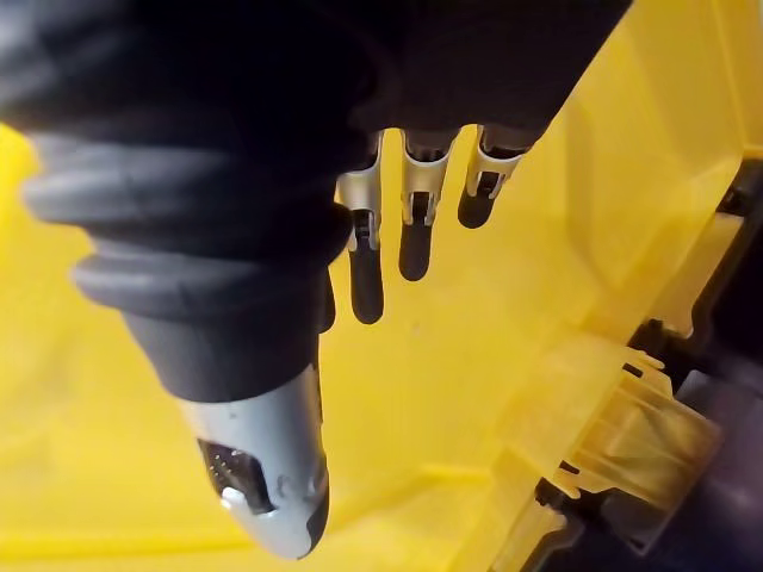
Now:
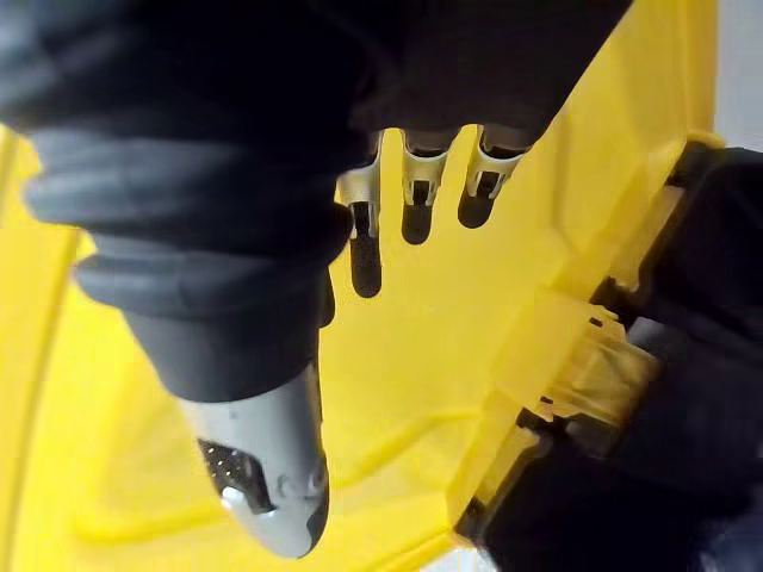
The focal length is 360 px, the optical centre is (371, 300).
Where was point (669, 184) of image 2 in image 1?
[722, 210]
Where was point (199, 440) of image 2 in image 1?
on the gripper
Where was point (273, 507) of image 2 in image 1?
on the gripper
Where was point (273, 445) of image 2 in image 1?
on the gripper
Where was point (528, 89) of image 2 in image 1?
on the gripper
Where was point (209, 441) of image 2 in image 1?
on the gripper
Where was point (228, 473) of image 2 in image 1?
on the gripper
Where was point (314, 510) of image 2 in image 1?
on the gripper
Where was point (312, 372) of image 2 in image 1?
on the gripper
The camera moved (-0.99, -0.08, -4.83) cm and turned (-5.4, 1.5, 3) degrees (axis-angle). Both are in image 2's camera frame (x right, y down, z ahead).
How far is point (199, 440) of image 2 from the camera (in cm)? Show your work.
Match in image 1: it moves with the camera, so can't triangulate
Estimated depth ≈ 6.1 cm
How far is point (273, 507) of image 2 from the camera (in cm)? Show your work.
Match in image 1: it moves with the camera, so can't triangulate
Estimated depth ≈ 6.6 cm
